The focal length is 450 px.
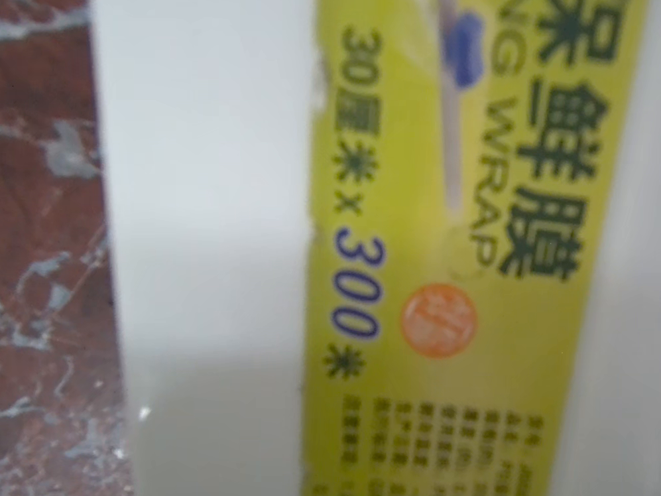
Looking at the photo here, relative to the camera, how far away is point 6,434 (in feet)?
0.35

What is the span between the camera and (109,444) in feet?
0.33

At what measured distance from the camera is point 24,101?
0.295 feet

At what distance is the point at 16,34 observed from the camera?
8.8 centimetres

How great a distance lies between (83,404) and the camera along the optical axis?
0.10 m

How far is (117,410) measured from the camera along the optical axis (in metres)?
0.10

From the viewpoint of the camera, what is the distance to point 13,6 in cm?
8.7

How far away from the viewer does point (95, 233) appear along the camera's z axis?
0.302 feet

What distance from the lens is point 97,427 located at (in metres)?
0.10

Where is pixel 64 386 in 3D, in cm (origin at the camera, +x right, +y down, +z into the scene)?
(-5.0, 2.6, 10.0)
